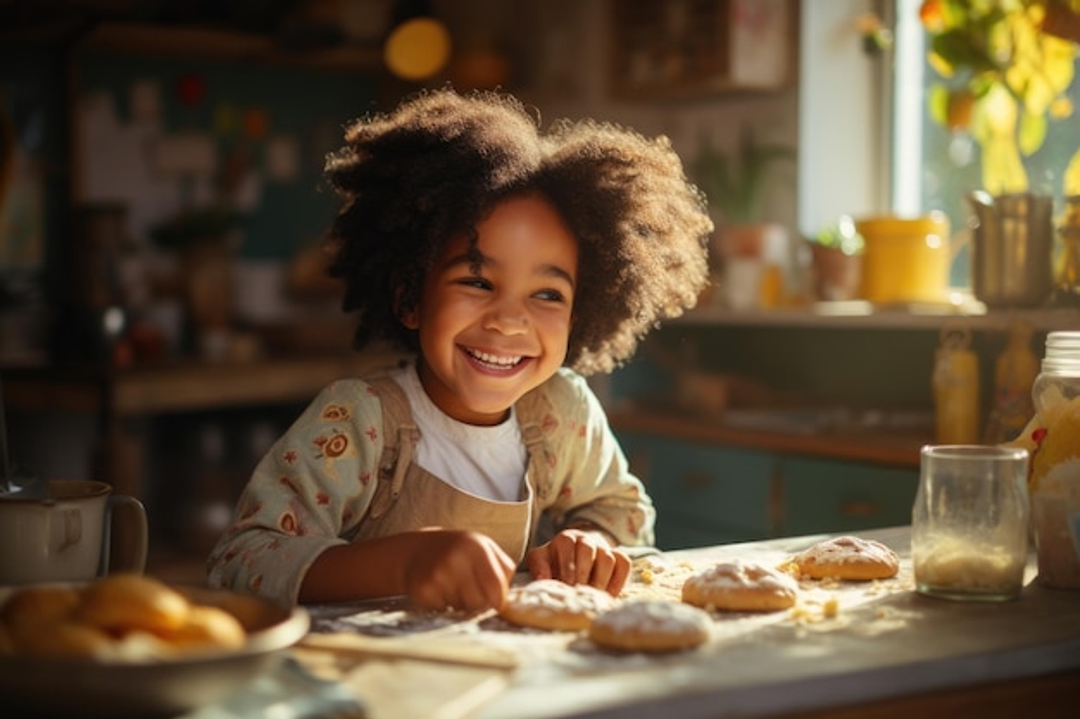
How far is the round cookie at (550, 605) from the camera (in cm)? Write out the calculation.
Opposite edges: (510, 590), (610, 608)
Actual span: about 8.4 cm
Span in pixels = sqrt((610 - 510)^2 + (608 - 590)^2) = 102 px
Focal length: about 1400 px
Distance = focal length * actual span / span in pixels = 1400 * 8.4 / 102 = 115.3 cm
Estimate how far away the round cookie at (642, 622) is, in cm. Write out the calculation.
Opposite edges: (589, 625), (710, 625)
Actual span: about 9.3 cm
Span in pixels = 710 - 589 = 121 px
Distance = focal length * actual span / span in pixels = 1400 * 9.3 / 121 = 107.6 cm
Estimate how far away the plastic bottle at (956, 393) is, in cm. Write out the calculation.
Opposite edges: (956, 328), (956, 444)
Actual span: about 22.5 cm
Span in pixels = 444 - 328 = 116 px
Distance = focal length * actual span / span in pixels = 1400 * 22.5 / 116 = 271.6 cm
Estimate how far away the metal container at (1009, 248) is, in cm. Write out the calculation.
Opposite edges: (1009, 193), (1009, 307)
Actual span: about 21.8 cm
Span in pixels = 307 - 193 = 114 px
Distance = focal length * actual span / span in pixels = 1400 * 21.8 / 114 = 267.7 cm
